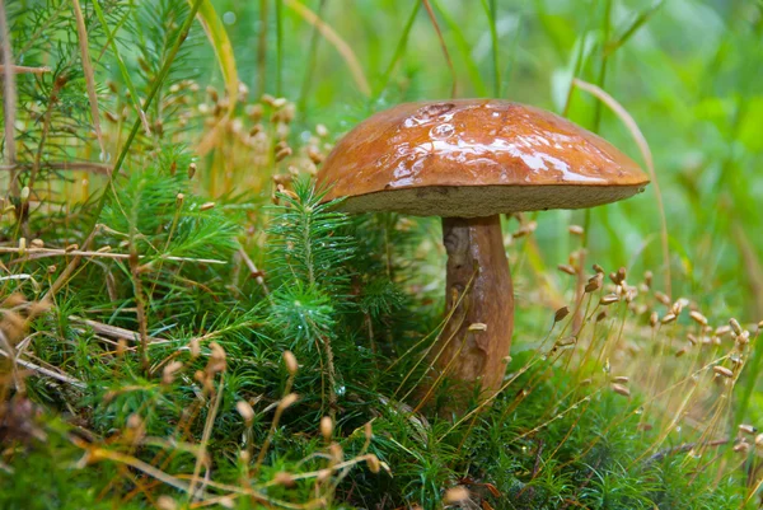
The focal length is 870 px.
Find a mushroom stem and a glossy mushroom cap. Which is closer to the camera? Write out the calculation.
Mushroom stem: pixel (480, 304), depth ≈ 25.8 cm
Glossy mushroom cap: pixel (473, 160), depth ≈ 20.8 cm
Compare the depths: 20.8 < 25.8
Closer: glossy mushroom cap
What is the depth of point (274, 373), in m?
0.227
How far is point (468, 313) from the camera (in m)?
0.259
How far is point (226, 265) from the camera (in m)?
0.264
